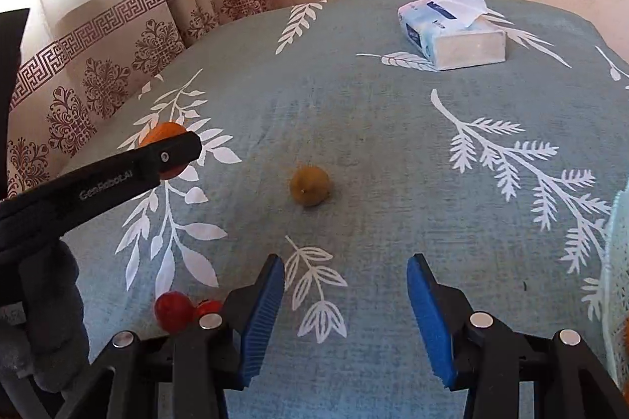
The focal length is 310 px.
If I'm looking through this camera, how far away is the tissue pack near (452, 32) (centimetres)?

27.6 centimetres

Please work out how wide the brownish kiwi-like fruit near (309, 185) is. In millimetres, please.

29 millimetres

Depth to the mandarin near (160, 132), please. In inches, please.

6.7 inches

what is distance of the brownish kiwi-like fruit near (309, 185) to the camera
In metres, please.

0.205 metres

